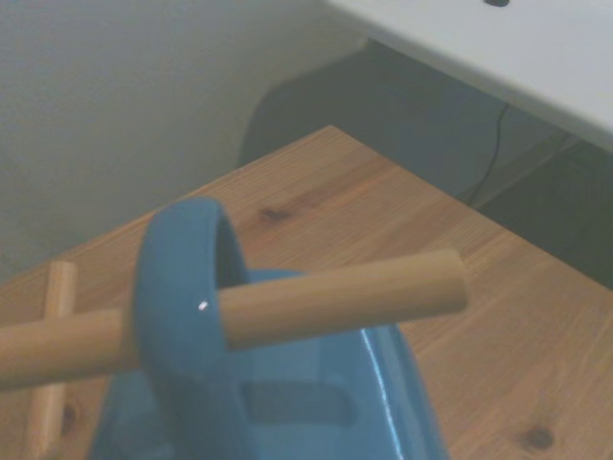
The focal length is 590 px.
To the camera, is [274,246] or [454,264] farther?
[274,246]

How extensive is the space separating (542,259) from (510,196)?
1.244 meters

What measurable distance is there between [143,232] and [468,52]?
0.371 m

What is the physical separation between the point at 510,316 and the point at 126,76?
0.522m

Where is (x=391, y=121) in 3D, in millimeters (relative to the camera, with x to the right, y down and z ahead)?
(157, -203, 1070)

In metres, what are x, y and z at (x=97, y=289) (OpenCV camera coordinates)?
(-0.130, 0.036, 0.373)

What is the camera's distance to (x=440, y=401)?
12.66 inches

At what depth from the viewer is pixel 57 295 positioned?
0.606ft

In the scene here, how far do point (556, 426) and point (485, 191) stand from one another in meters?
1.250

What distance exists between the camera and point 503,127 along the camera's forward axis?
136.8cm

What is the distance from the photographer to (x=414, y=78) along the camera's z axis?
1.043 m

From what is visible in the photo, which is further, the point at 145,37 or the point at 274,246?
the point at 145,37

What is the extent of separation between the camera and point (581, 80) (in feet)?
1.793

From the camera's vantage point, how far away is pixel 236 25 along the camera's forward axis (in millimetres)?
748

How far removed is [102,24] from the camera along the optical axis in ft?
2.099

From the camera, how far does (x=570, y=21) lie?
2.102 feet

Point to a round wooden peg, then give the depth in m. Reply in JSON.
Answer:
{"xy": [316, 302], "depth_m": 0.083}

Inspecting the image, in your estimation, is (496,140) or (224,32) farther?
(496,140)
